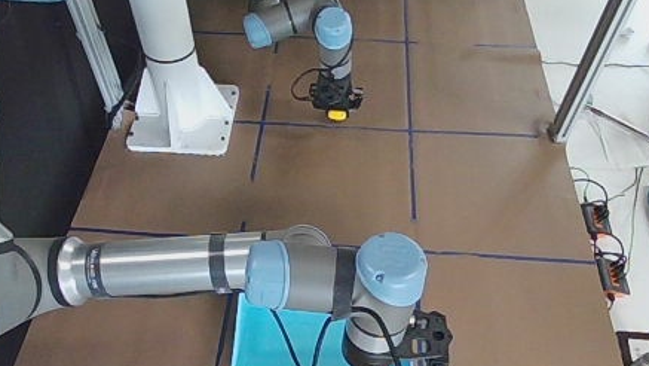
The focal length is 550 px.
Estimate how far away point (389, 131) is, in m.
1.46
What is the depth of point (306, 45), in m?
1.69
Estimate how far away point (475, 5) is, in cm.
181.5
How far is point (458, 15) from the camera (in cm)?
178.4
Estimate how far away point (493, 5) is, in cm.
181.3
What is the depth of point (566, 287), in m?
1.19
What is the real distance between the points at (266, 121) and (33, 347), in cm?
80.2
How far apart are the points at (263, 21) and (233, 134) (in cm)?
31.4
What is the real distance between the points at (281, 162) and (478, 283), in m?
0.57
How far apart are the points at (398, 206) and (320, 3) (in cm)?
48.6
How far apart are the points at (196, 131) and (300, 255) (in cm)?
95.6
